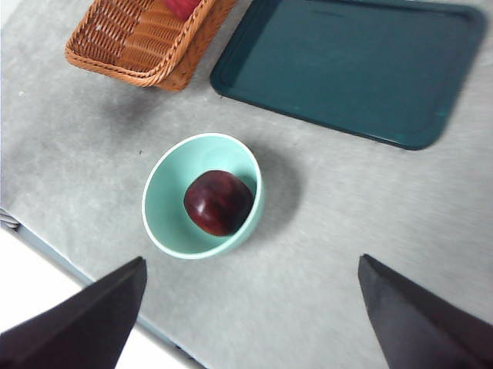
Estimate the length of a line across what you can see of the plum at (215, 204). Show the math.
Physical size ≈ 5.7 cm
Endpoints: (198, 226), (238, 178)
Size in the image = sqrt((238 - 198)^2 + (226 - 178)^2) = 62 px
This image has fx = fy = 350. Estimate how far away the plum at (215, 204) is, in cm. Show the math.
Depth = focal length * physical size / size in the image = 350 * 5.7 / 62 = 32.2 cm
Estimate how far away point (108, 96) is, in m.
0.492
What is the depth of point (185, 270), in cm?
35.2
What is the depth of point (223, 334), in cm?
31.5
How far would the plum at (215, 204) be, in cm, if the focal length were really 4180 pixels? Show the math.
Depth = focal length * physical size / size in the image = 4180 * 5.7 / 62 = 384.3 cm
